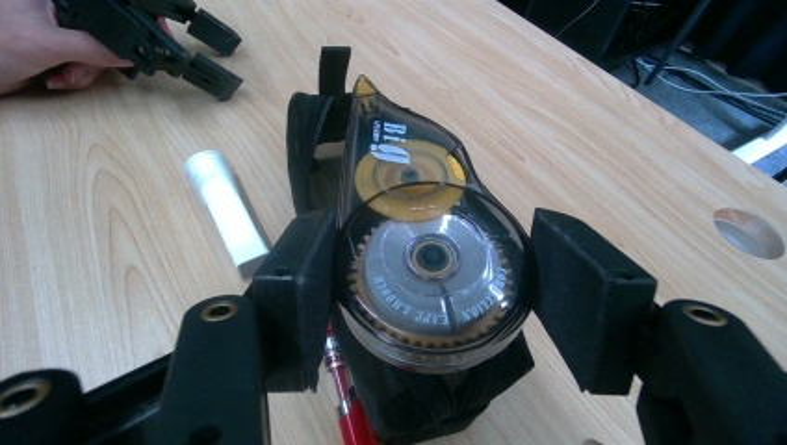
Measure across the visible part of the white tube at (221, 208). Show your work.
Physical span ≈ 1.9 cm
Edge pixels: (211, 214), (240, 199)
Span in pixels = √((240 − 211)² + (214 − 199)²) = 33 px
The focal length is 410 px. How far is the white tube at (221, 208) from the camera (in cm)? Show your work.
Depth = focal length × physical span / span in pixels = 410 × 1.9 / 33 = 23.6 cm
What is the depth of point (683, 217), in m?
0.308
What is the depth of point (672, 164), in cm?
34.9
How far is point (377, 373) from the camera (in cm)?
15.1
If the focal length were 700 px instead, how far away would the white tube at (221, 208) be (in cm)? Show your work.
Depth = focal length × physical span / span in pixels = 700 × 1.9 / 33 = 40.3 cm
